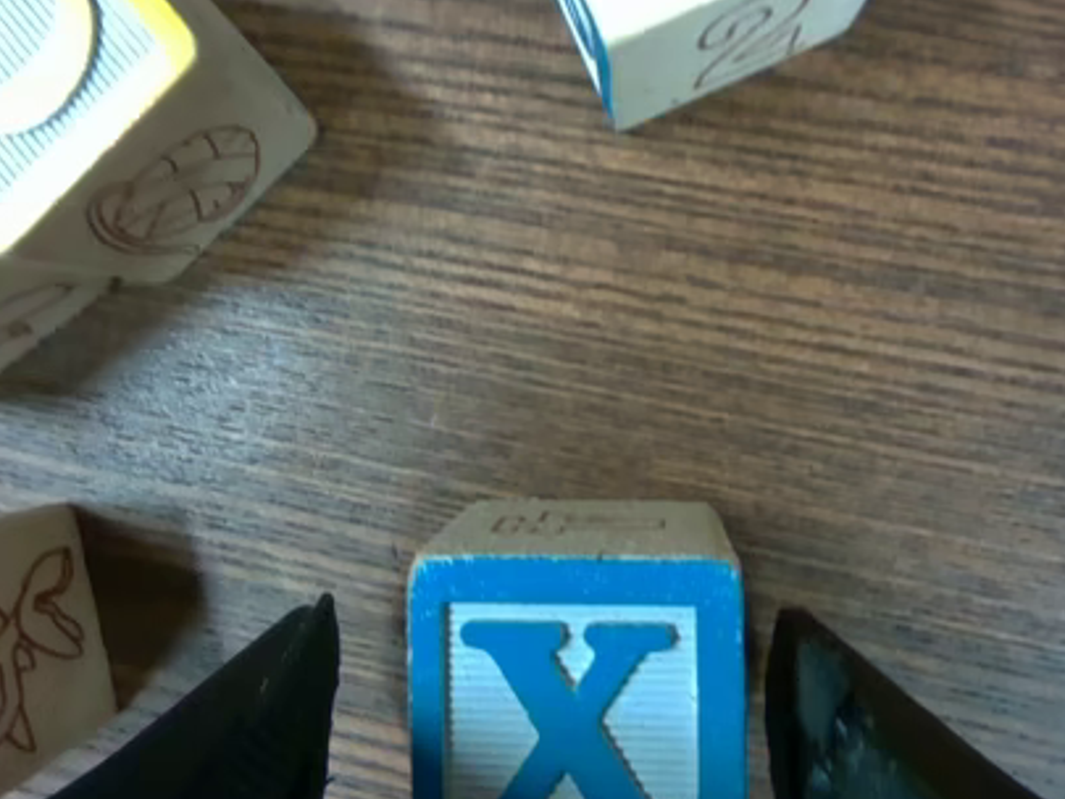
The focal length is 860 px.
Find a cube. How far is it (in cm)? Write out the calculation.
Position in the image: (574, 592)
Edge pixels: (411, 655), (742, 655)
Apparent span = 742 − 411 = 331 px
True span ≈ 2.8 cm
Depth = focal length × true span / apparent span = 860 × 2.8 / 331 = 7.3 cm
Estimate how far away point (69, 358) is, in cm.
11.1
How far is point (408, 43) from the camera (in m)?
0.107
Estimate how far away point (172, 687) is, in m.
0.109
